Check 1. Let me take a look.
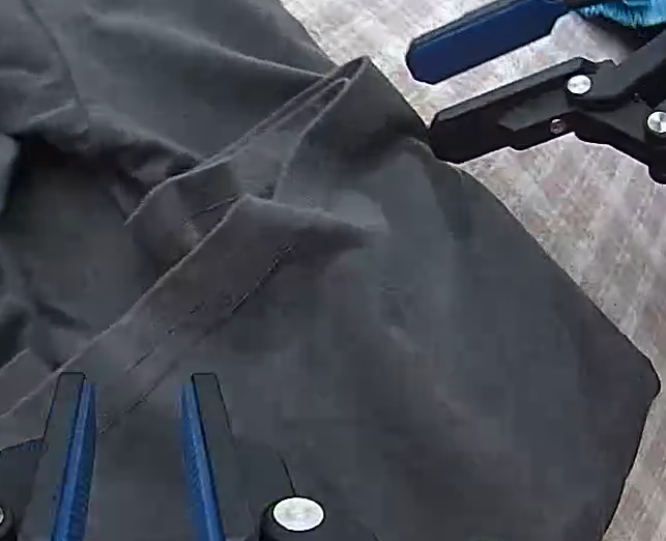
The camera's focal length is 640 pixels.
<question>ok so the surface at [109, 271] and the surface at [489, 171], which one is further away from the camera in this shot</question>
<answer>The surface at [489, 171].</answer>
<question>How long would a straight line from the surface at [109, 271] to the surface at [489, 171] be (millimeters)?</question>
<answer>155 mm.</answer>
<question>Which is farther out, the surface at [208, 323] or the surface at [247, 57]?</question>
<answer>The surface at [247, 57].</answer>
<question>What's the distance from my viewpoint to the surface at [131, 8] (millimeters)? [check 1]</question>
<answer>184 mm.</answer>
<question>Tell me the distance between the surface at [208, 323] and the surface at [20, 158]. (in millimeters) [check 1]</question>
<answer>70 mm.</answer>
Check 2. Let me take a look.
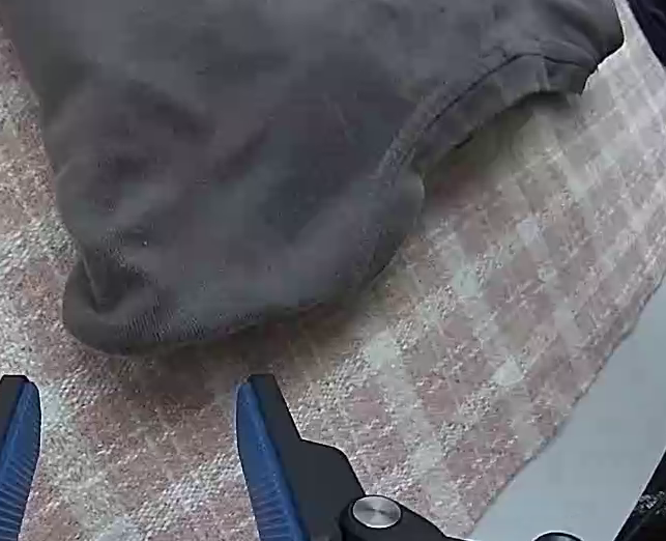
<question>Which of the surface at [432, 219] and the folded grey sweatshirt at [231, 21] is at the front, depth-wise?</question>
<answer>The folded grey sweatshirt at [231, 21].</answer>
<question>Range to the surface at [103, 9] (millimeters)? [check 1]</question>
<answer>179 mm.</answer>
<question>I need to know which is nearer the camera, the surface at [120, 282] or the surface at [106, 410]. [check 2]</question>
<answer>The surface at [120, 282].</answer>
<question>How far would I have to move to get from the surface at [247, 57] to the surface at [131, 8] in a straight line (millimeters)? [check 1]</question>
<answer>41 mm.</answer>
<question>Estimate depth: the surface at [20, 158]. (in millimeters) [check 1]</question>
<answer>159 mm.</answer>
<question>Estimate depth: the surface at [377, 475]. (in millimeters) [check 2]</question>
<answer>192 mm.</answer>
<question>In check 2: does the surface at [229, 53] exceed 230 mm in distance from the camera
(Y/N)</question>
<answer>N.</answer>
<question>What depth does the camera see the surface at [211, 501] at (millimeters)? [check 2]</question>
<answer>165 mm.</answer>
